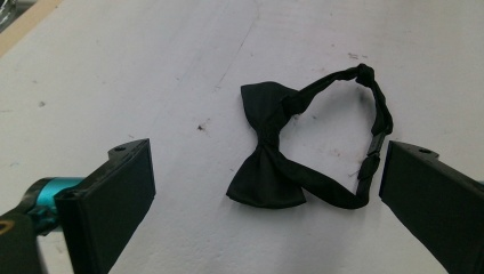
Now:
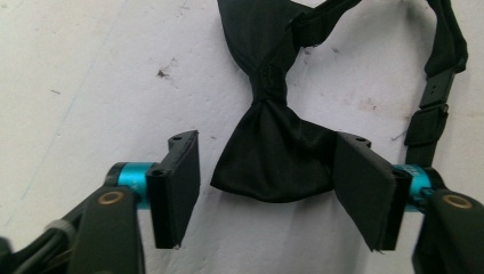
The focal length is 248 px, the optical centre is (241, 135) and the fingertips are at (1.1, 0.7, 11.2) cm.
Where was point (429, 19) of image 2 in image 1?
[373, 100]
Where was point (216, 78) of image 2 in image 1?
[235, 132]
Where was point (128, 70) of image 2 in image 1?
[179, 124]
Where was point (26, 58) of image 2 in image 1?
[114, 114]
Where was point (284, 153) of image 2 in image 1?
[273, 178]
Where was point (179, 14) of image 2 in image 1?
[214, 91]
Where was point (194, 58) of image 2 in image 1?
[222, 119]
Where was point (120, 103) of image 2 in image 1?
[172, 145]
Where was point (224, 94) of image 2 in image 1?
[240, 142]
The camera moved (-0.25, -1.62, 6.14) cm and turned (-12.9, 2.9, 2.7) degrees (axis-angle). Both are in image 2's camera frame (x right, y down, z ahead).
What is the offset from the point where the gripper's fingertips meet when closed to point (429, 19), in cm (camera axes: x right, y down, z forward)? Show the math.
In image 1: (373, 100)
Lens distortion: small
Corrected for the turn = (373, 100) rotated by (12.9, -2.9, -2.7) degrees = (362, 36)
Parallax in x = 362 − 429 = -67 px
Pixels from centre = 362 − 241 = 121 px
Depth = (focal length × move right − pixels from centre × move ahead) ÷ parallax = (248 × (-0.25) − 121 × 6.14) ÷ (-67) = (-62 − 742.94) ÷ (-67) = -804.94 ÷ (-67) = 12.0 cm
Right of the camera = (x − centre x) × depth ÷ focal length = (429 − 241) × 12.0 ÷ 248 = 9.1 cm
Down from the camera = (y − centre y) × depth ÷ focal length = (19 − 135) × 12.0 ÷ 248 = -5.6 cm
From the fingertips = (right, down, depth) − fingertips = (9.1, -5.6, 12.0) − (1.1, 0.7, 11.2) = (8.0, -6.3, 0.8) cm
Would the fingertips close on that exact spot? no
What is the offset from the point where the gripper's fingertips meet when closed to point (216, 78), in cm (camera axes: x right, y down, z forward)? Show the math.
In image 1: (235, 132)
Lens distortion: small
Corrected for the turn = (235, 132) rotated by (12.9, -2.9, -2.7) degrees = (221, 76)
Parallax in x = 221 − 216 = 5 px, too small to triangulate
Estimated depth ≈ 12.3 cm
Right of the camera = (x − centre x) × depth ÷ focal length = (216 − 241) × 12.3 ÷ 248 = -1.2 cm
Down from the camera = (y − centre y) × depth ÷ focal length = (78 − 135) × 12.3 ÷ 248 = -2.8 cm
From the fingertips = (right, down, depth) − fingertips = (-1.2, -2.8, 12.3) − (1.1, 0.7, 11.2) = (-2.3, -3.5, 1.1) cm
Would the fingertips close on that exact spot? no
